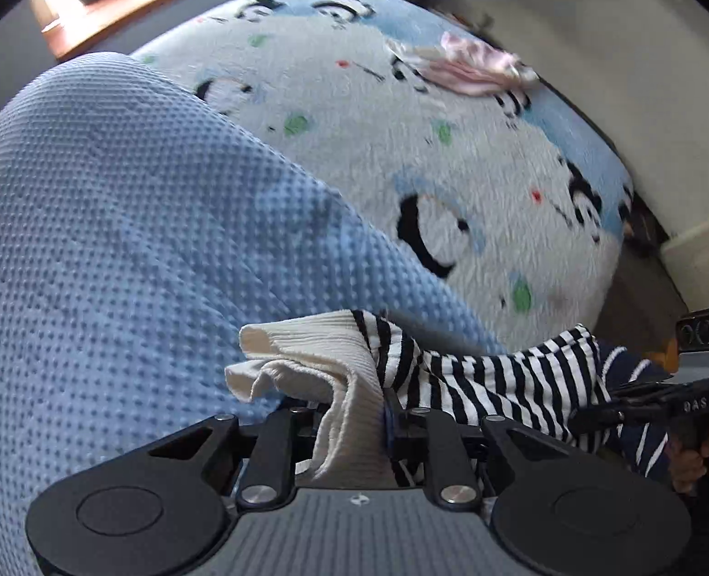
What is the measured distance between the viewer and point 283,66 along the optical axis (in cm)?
68.6

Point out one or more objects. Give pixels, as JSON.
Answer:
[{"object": "striped garment", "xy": [494, 379]}, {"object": "blue waffle blanket", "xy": [128, 223]}]

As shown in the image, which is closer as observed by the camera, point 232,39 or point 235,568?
point 235,568

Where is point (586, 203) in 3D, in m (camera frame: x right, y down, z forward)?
(0.612, -0.237, 0.730)

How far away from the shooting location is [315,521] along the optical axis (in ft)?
0.16

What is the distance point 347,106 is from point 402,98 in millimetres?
141

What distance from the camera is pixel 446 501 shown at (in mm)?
55

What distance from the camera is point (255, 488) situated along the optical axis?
0.192 feet

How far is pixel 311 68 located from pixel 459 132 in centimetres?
38.4

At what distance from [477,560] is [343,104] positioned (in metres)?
0.77

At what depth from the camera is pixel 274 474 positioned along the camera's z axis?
0.208ft

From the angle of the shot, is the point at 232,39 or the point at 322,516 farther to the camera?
the point at 232,39

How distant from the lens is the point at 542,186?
70.9cm

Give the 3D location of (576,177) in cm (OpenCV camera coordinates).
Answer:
(60.3, -31.7, 75.5)

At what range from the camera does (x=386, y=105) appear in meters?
0.69

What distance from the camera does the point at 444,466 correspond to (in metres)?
0.07

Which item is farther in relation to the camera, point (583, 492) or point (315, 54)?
point (315, 54)

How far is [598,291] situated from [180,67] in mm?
1168
